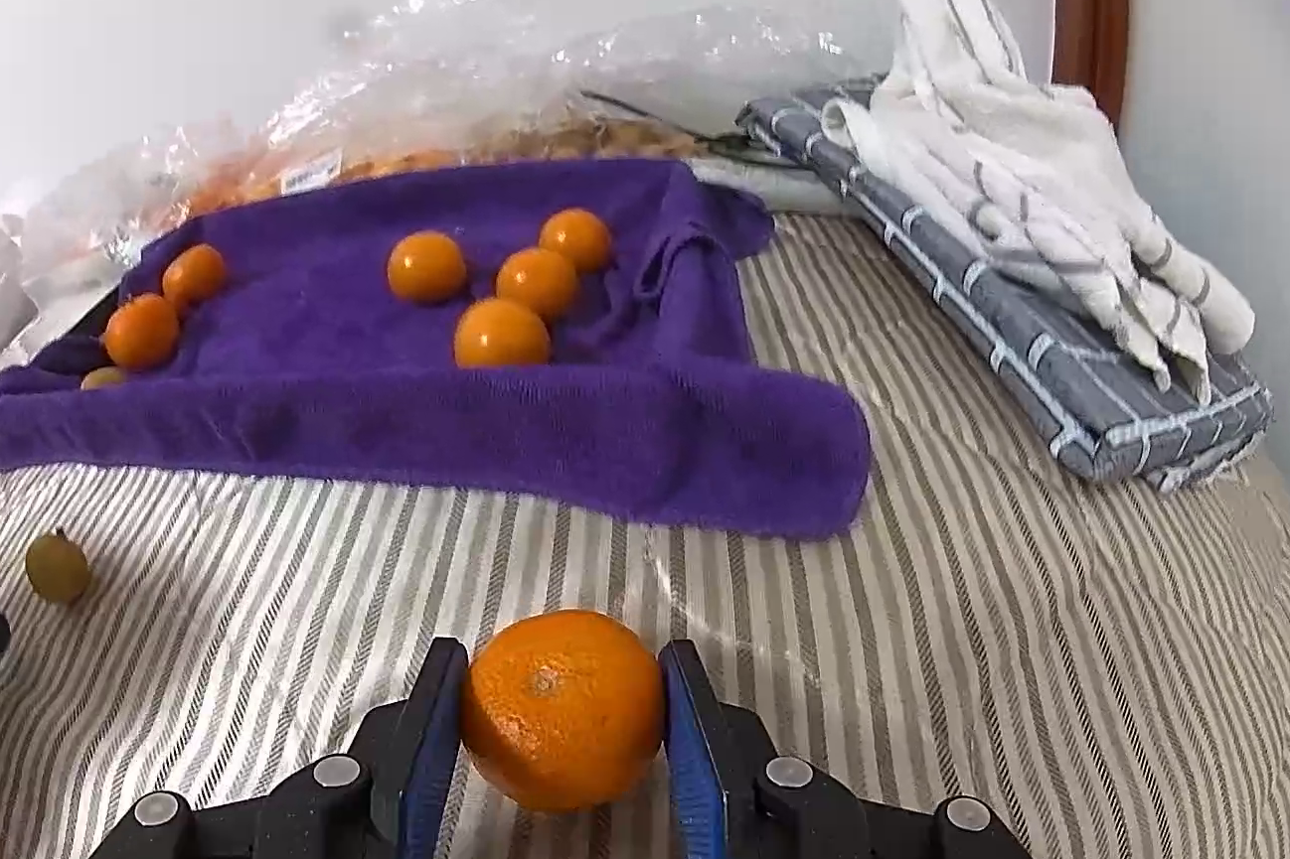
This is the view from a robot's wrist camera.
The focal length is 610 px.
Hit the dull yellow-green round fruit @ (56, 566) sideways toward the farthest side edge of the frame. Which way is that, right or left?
Right

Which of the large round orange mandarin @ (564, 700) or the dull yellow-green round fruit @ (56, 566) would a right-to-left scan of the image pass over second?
The dull yellow-green round fruit

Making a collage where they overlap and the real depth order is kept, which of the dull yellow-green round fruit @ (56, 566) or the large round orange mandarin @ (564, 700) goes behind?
The dull yellow-green round fruit

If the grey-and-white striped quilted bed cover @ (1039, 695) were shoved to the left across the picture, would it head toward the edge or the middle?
The middle

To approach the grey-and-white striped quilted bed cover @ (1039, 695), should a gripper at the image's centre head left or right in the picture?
Right

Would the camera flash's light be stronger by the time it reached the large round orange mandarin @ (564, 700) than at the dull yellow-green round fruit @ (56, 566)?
Yes

